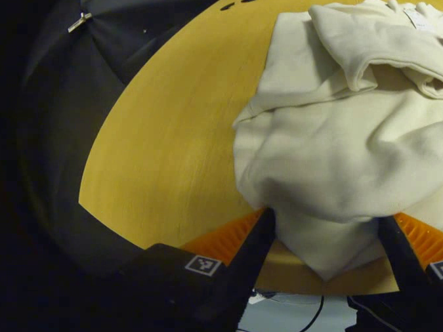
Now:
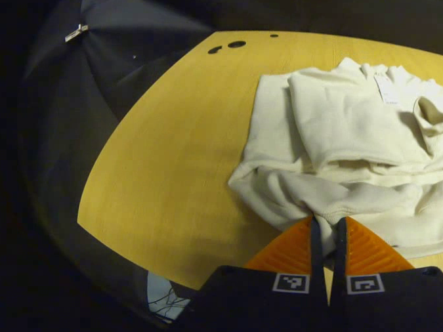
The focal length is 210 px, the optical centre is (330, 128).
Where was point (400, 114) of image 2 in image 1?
[440, 40]
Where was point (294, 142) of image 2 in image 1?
[319, 64]
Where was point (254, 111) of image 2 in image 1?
[272, 42]
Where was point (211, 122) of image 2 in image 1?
[224, 61]
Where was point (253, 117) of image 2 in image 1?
[271, 47]
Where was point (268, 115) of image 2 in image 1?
[288, 43]
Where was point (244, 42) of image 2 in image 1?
out of view
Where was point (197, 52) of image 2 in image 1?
[209, 11]
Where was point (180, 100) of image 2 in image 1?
[191, 50]
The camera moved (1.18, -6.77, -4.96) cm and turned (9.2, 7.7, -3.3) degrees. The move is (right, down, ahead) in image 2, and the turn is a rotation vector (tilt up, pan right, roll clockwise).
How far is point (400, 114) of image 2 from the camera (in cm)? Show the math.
Same point in image 1: (440, 40)
Lens distortion: too large to triangulate
Depth ≈ 33.6 cm
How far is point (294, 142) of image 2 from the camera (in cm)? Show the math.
Same point in image 1: (319, 64)
Lens distortion: too large to triangulate
Depth ≈ 28.6 cm
